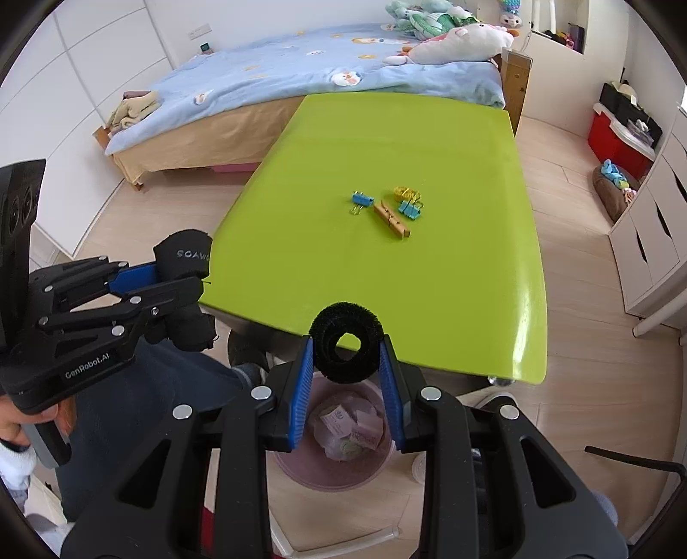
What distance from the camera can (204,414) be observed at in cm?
6.7

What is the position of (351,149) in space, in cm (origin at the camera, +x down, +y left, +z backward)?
(-21.3, -1.3, -40.1)

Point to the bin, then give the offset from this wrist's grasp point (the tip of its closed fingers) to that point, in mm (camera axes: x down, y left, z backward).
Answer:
[287, 466], offset (264, 90, -211)

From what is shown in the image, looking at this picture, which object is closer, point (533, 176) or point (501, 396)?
point (501, 396)

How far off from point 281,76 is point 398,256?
68.4cm

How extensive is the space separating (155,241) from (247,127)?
26.48 inches

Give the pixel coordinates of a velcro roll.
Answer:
(346,352)

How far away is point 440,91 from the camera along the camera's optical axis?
0.477 m

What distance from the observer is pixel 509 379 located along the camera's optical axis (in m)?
0.205

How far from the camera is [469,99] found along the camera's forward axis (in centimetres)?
45.9

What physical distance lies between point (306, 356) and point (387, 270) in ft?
0.643

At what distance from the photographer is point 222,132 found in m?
0.747

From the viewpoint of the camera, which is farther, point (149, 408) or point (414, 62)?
point (414, 62)

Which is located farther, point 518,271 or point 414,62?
point 414,62

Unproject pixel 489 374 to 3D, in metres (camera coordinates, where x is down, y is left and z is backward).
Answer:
(0.090, -0.139, -0.211)

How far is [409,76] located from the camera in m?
0.484

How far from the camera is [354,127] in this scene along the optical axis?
44.0 cm

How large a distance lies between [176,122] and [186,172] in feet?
1.721

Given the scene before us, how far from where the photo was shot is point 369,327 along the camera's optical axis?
0.116 m
